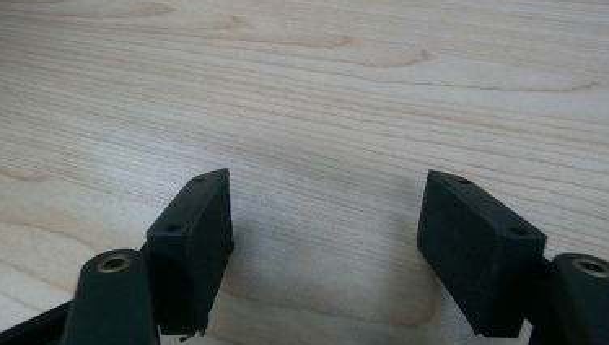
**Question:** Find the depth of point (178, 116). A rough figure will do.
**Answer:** About 5 inches from the camera.

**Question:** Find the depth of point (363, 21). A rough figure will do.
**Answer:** About 6 inches from the camera.

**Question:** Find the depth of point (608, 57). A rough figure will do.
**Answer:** About 6 inches from the camera.

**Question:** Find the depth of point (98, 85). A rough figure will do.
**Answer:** About 5 inches from the camera.

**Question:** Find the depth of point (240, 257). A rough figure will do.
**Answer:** About 4 inches from the camera.

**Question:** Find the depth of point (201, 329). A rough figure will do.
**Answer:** About 3 inches from the camera.

